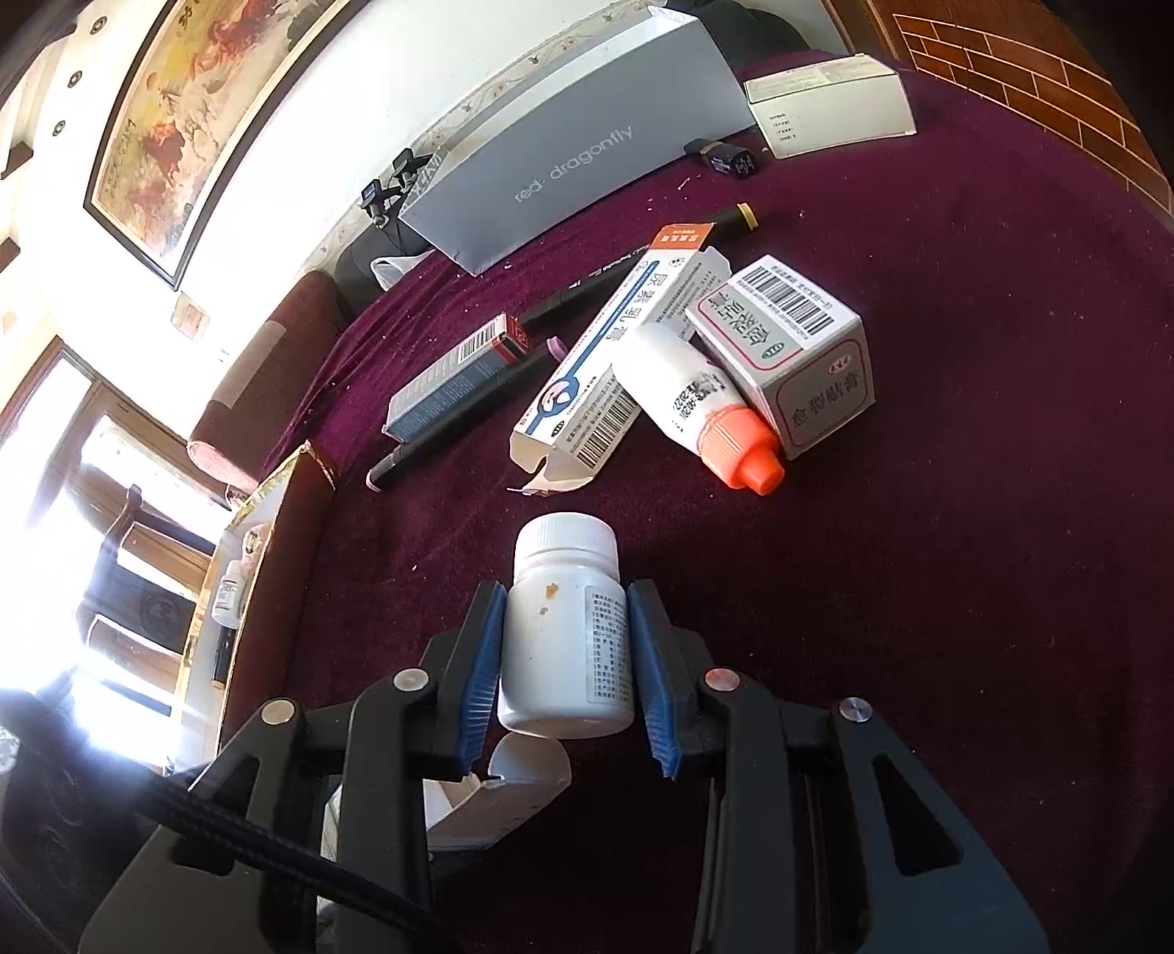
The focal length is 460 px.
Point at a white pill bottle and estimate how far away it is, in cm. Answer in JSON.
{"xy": [564, 647], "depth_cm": 9.6}
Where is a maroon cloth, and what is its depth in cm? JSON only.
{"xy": [902, 594], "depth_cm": 8.2}
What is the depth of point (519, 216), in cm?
31.7
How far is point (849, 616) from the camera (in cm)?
8.9
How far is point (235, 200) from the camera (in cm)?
128.9
